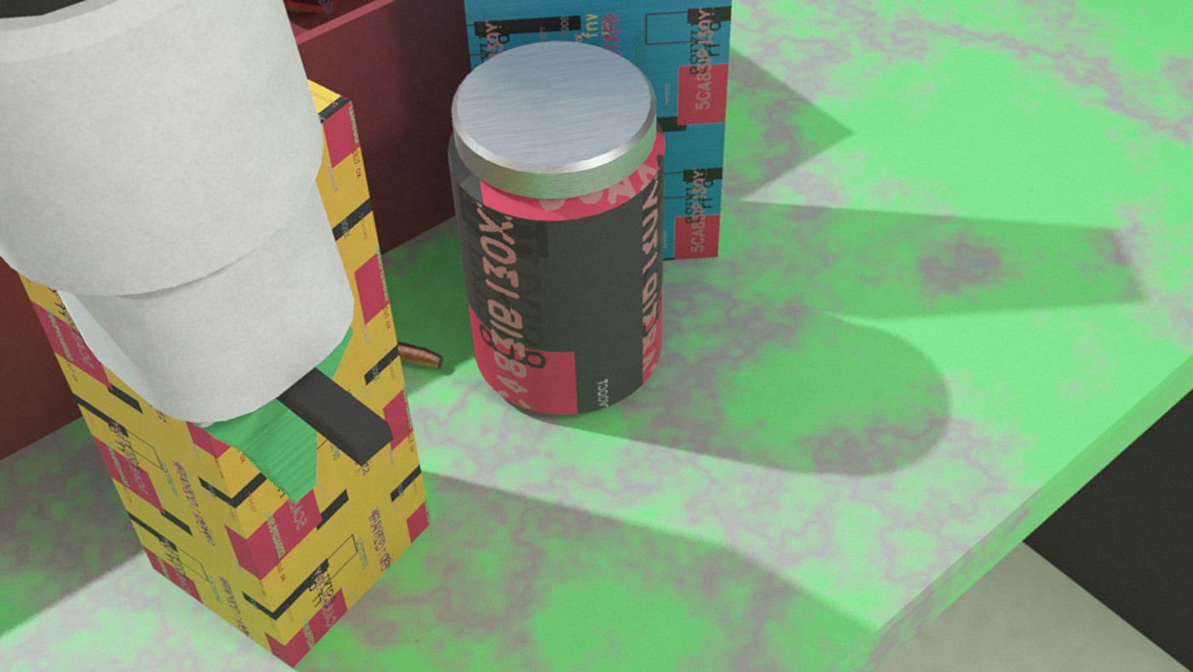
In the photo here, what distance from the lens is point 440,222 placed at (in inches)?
25.25

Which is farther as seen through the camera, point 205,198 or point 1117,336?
point 1117,336

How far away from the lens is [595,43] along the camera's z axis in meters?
0.535

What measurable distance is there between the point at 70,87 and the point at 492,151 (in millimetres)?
272

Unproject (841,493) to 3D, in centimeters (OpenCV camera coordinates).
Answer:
(9.1, 5.8, 54.0)

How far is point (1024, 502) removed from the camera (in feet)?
1.758

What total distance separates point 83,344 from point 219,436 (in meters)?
0.154

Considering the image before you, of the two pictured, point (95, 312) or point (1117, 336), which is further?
point (1117, 336)

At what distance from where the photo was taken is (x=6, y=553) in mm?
531

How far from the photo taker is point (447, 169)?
0.624 metres

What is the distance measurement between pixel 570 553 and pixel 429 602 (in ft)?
0.174

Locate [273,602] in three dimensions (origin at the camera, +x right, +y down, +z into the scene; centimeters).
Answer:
(-10.3, 8.5, 46.7)

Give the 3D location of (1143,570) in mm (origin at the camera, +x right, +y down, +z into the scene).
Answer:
(478, 205, 1275)

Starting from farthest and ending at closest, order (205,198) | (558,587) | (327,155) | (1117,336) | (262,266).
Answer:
(1117,336)
(558,587)
(327,155)
(262,266)
(205,198)

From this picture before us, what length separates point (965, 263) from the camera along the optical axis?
24.34 inches

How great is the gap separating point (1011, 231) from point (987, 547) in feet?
0.533

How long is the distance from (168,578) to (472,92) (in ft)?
0.669

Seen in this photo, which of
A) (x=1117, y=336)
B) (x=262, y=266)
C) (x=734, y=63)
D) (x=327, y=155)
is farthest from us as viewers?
(x=734, y=63)

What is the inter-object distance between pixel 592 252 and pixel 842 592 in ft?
0.486

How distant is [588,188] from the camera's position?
48.0cm

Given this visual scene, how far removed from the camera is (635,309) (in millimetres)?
533

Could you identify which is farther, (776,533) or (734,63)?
(734,63)

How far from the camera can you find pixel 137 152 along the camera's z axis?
0.222m
